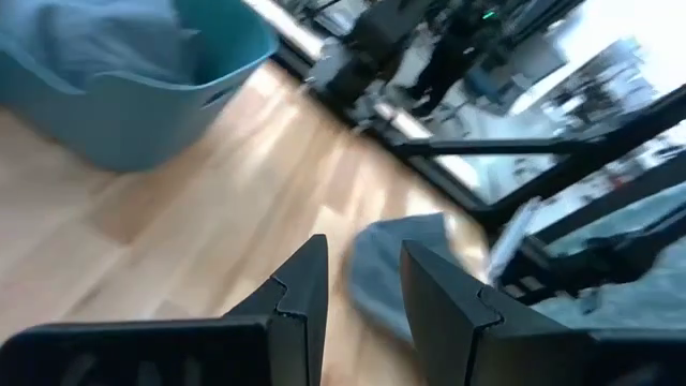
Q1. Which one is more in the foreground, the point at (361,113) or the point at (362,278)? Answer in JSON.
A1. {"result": "point at (362,278)"}

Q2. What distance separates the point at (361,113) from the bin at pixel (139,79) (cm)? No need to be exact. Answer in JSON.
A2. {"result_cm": 40}

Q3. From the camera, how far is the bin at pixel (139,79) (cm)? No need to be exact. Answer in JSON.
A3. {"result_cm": 21}

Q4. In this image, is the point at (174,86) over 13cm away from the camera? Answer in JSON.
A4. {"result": true}

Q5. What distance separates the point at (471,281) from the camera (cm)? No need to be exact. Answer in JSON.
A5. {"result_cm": 8}

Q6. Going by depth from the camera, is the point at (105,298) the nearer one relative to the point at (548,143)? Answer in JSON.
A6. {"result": true}

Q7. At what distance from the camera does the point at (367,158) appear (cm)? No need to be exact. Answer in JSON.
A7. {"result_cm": 56}

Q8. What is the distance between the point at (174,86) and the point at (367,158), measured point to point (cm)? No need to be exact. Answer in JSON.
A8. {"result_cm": 36}

